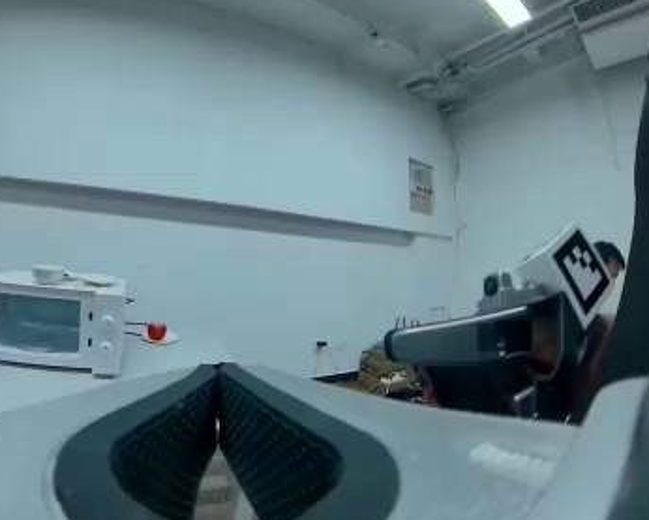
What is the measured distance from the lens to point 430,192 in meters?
3.221

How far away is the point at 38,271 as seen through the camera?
510 millimetres

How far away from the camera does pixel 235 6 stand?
1664 millimetres

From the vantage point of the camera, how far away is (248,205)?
1925 mm

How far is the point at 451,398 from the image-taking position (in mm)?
224

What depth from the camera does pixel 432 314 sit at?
3.500 meters

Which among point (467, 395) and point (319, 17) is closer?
point (467, 395)

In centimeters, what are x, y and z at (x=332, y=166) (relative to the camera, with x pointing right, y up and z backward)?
(9.4, 78.1, -236.2)

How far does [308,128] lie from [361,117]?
25.50 inches

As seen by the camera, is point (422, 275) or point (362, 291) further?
point (422, 275)

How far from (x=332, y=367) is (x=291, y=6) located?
3.154 metres

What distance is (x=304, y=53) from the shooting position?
2.157 metres

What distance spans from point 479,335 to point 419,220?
3078mm

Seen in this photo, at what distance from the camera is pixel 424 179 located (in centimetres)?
315.3

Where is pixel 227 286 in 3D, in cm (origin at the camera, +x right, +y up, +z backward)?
(-69.5, -20.5, -200.1)

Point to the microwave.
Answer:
[55,320]

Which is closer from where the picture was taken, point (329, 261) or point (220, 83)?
point (220, 83)

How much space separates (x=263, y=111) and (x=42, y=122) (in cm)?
158.6
